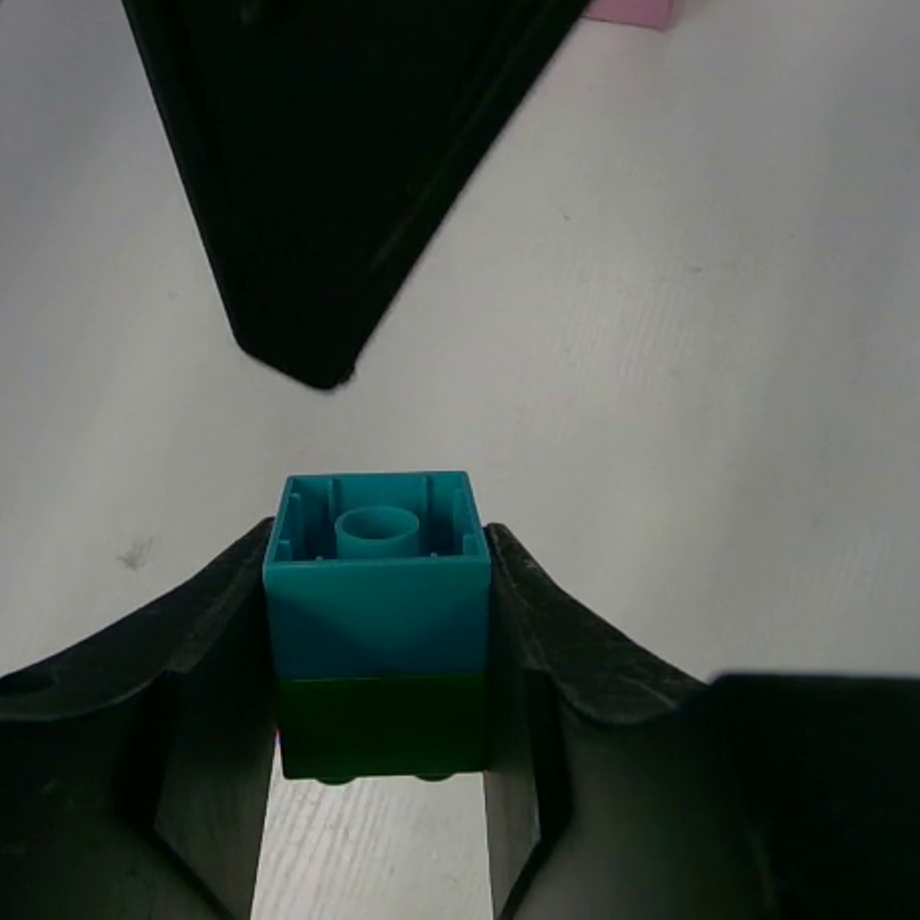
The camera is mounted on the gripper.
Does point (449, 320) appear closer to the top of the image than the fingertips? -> Yes
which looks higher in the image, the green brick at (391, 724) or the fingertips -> The fingertips
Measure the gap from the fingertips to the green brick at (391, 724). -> Roughly 4.1 centimetres
